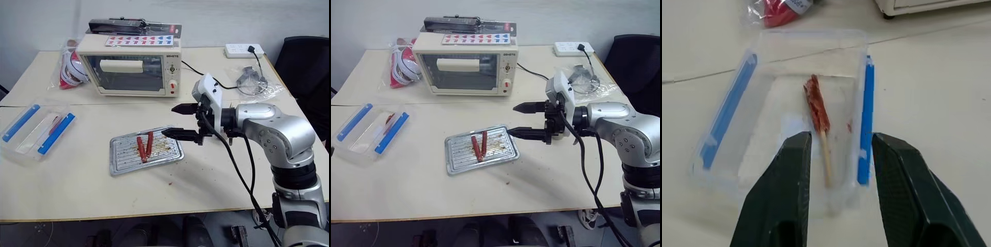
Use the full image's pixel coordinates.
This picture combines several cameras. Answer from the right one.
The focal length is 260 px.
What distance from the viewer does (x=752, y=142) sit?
26.7cm

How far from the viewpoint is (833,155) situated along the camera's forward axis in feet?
0.81

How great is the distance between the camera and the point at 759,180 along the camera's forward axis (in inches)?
2.72

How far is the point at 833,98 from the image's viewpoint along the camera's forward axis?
299 mm

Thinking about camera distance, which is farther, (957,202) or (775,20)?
(775,20)

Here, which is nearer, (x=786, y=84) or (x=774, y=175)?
(x=774, y=175)

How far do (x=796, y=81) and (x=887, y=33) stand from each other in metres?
0.16

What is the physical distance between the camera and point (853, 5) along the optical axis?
0.43 m

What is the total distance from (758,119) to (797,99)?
0.05 m

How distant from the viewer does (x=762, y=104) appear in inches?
11.85

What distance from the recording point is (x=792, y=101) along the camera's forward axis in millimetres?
300

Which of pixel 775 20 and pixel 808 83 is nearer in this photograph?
pixel 808 83

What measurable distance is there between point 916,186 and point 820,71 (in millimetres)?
282

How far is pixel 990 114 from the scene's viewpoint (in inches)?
10.79

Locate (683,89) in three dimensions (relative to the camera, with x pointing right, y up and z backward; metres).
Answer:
(-0.191, 0.046, -0.344)

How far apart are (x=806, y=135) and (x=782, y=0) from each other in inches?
14.81

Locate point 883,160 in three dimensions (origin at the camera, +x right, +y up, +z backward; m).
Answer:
(0.019, -0.012, -0.086)
